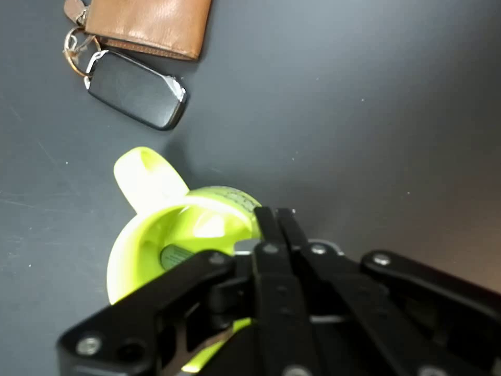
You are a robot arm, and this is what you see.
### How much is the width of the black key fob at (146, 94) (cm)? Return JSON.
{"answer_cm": 3.6}

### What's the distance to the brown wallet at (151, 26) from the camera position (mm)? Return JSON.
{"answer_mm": 248}

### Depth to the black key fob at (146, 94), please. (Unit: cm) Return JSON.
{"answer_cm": 26.5}

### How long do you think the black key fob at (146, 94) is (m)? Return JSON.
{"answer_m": 0.075}

